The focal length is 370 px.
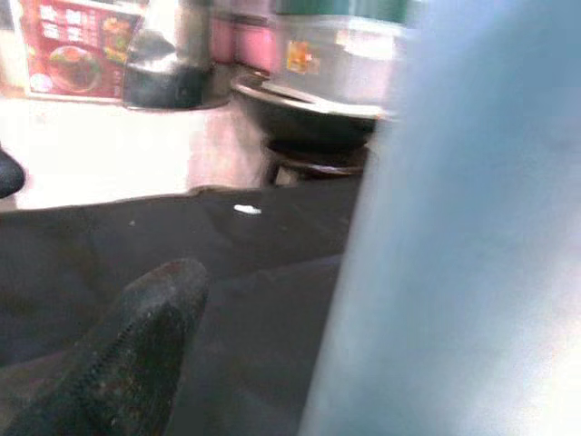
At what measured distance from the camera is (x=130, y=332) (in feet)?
0.23

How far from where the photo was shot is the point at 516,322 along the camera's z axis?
6.0cm

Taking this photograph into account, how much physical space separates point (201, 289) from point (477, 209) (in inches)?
2.31

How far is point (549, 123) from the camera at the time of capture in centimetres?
5.3

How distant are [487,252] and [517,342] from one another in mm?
15

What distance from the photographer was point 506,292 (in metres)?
0.06

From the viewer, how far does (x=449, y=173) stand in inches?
2.83

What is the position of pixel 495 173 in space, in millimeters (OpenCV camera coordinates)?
(35, -7, 62)

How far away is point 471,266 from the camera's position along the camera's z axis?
66 millimetres

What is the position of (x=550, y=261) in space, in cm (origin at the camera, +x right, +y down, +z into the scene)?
(3.9, 0.7, 5.5)

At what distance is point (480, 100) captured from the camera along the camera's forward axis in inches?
2.50

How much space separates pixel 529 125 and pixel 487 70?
0.01m

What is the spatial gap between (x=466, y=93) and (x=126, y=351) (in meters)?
0.08

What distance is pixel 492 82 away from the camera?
6.1 centimetres

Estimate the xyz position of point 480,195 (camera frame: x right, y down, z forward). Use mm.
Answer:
(33, -3, 65)

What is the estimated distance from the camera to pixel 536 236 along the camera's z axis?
0.186 ft
